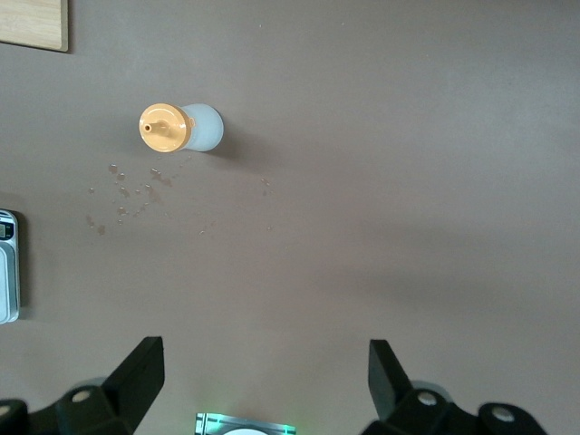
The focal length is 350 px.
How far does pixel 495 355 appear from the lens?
24.74 inches

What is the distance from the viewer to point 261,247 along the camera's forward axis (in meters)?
0.589

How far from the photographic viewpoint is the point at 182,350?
641 mm

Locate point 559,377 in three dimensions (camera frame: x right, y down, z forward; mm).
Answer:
(489, 290, 636)

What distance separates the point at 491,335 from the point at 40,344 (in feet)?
2.700

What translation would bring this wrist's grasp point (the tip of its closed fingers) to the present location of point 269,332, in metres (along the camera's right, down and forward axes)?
(-0.030, 0.143, 0.463)

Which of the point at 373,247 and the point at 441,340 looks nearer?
the point at 373,247

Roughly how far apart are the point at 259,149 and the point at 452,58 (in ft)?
1.035

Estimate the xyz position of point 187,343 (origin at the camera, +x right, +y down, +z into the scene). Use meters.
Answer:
(-0.192, 0.226, 0.637)

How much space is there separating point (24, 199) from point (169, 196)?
0.243m

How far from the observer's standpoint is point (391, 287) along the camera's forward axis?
23.66 inches

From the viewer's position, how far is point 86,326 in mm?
633

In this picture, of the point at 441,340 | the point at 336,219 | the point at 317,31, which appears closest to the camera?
the point at 317,31

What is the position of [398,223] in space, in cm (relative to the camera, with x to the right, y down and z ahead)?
(17.3, 0.7, 57.3)

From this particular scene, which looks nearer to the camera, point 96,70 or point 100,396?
point 100,396

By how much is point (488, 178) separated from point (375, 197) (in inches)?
7.11

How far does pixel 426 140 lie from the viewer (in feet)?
1.773

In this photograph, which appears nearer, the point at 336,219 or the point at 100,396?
the point at 100,396

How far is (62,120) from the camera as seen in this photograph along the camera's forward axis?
54.4 cm

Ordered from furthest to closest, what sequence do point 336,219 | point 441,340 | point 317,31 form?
point 441,340
point 336,219
point 317,31

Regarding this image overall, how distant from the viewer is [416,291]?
23.67 inches

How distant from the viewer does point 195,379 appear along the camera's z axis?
655 millimetres

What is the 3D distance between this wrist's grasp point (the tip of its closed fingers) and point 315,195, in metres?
0.416

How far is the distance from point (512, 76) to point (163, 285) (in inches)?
25.52

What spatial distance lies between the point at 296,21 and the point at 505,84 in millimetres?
323

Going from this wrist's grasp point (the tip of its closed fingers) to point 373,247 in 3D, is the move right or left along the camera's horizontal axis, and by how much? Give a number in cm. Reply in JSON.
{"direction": "right", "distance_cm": 14.6}

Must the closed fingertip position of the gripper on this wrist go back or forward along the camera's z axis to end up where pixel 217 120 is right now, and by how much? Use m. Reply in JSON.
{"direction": "forward", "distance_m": 0.351}
